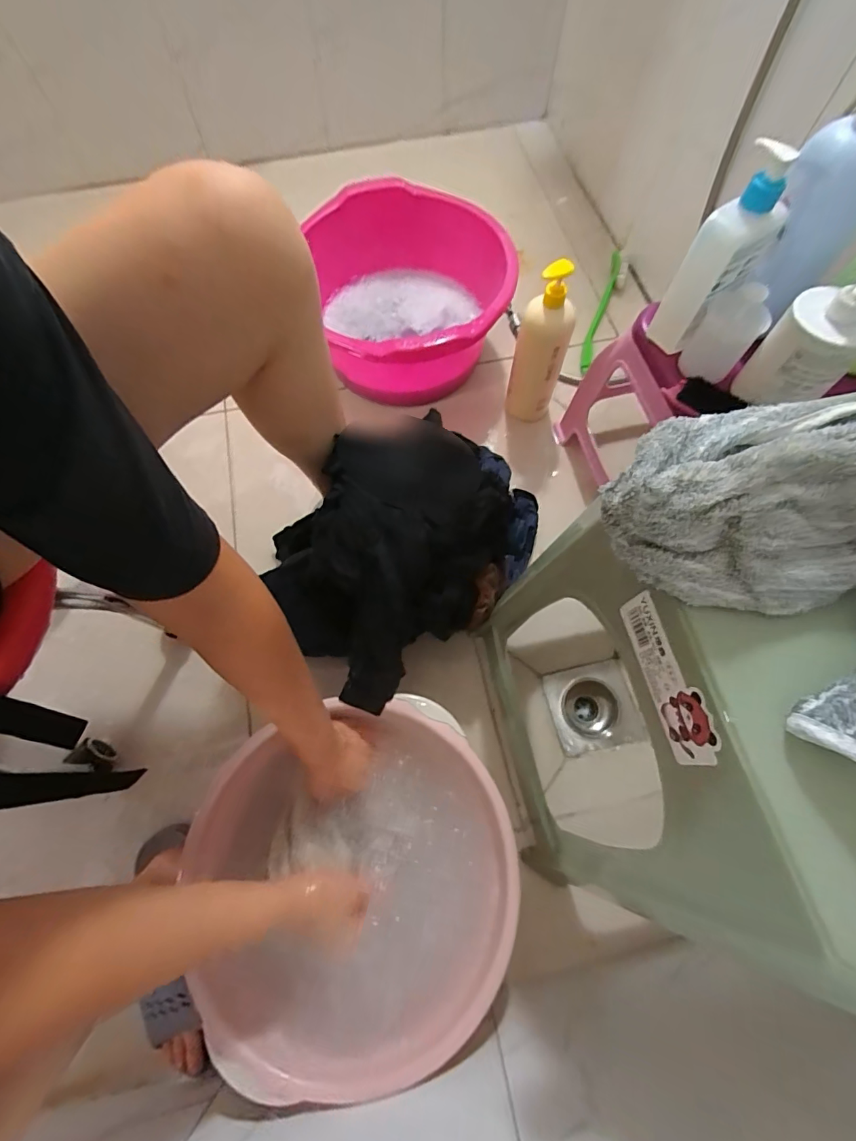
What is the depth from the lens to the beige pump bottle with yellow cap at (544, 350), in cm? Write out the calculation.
Edge pixels: (566, 258), (520, 421)
True span parallel to the image plane ≈ 27.5 cm
Apparent span = √((566 - 520)² + (421 - 258)²) = 169 px
Focal length ≈ 450 px
Distance = focal length · true span / apparent span = 450 · 27.5 / 169 = 73.2 cm
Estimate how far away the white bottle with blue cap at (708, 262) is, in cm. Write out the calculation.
Edge pixels: (784, 179), (647, 337)
True span parallel to the image plane ≈ 22.7 cm
Apparent span = √((784 - 647)² + (337 - 179)²) = 209 px
Distance = focal length · true span / apparent span = 450 · 22.7 / 209 = 48.9 cm
